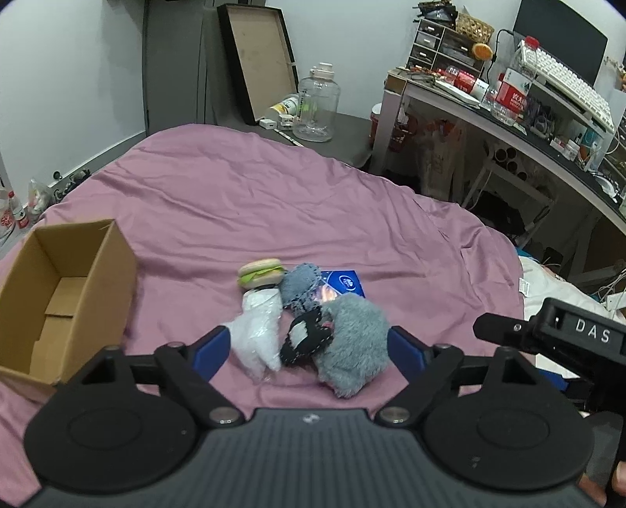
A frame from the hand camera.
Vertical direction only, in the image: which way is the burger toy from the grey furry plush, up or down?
up
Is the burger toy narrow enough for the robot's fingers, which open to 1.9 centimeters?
no
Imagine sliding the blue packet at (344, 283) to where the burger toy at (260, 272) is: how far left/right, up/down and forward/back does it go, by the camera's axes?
left by 9.4 centimeters, up by 1.6 centimeters and back by 4.5 centimeters
